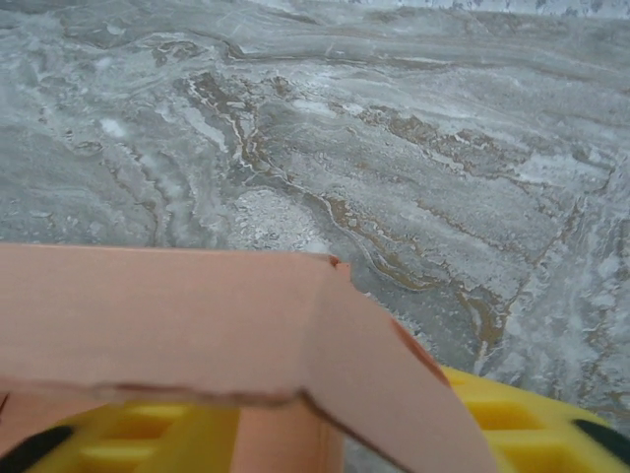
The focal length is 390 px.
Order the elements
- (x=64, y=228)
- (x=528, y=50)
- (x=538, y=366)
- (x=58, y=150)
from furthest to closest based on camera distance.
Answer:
(x=528, y=50) > (x=58, y=150) > (x=64, y=228) > (x=538, y=366)

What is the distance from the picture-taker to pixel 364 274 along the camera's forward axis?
20.5 cm

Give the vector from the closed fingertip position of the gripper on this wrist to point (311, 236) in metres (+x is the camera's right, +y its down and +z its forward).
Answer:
(-0.004, -0.036, 0.129)

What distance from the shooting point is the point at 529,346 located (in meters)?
0.177

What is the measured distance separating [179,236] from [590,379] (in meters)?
0.219

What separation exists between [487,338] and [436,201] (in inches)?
3.48

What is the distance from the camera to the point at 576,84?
30.2 cm

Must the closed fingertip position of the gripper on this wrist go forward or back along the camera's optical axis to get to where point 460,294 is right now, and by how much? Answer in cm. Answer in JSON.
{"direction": "forward", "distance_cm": 10.2}

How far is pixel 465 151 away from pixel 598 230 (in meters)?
0.092

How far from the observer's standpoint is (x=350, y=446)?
155mm

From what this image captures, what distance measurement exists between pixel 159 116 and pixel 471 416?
309mm

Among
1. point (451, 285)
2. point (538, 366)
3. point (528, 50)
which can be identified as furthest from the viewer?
point (528, 50)

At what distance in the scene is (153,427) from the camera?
0.234 feet

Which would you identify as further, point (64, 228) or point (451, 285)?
point (64, 228)

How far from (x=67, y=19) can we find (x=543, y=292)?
53.6 centimetres

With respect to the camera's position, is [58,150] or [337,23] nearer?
[58,150]

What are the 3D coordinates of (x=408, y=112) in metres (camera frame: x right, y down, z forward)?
(0.069, -0.094, 0.290)

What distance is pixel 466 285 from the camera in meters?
0.198

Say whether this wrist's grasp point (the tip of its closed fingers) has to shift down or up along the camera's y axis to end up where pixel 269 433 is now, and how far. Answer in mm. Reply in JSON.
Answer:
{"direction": "down", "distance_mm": 43}

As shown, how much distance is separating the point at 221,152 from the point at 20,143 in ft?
0.530

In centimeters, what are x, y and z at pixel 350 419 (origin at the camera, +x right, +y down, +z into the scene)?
(0.4, 2.1, 4.5)

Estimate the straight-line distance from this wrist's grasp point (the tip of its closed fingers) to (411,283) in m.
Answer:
0.118

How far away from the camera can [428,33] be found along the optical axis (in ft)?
1.197

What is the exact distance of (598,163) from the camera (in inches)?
9.73

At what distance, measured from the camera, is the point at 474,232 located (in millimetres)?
219

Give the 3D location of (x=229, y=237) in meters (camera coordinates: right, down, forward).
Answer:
(-0.051, 0.001, 0.225)

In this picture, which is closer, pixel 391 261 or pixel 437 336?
pixel 437 336
